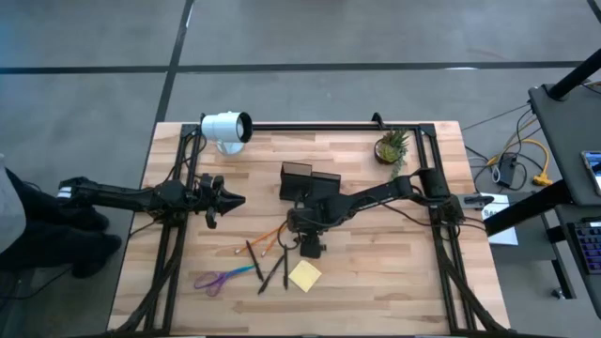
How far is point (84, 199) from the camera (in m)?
0.817
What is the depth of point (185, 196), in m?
0.812
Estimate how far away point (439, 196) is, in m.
0.691
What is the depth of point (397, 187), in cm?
69.0
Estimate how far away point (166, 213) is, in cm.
90.6
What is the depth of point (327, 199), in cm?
77.7
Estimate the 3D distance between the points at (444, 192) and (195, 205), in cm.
64.7
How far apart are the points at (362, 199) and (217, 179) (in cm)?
44.7
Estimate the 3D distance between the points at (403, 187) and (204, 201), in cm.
52.9
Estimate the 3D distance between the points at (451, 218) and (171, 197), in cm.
80.1
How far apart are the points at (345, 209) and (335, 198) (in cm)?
4.0
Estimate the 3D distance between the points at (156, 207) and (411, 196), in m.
0.664
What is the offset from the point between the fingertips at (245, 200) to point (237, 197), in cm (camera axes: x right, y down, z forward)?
-2.4, -0.9, -0.4
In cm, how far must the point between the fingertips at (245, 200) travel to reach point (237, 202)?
2.7
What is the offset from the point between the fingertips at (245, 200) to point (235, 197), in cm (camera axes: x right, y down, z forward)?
-3.0, -0.9, -0.4
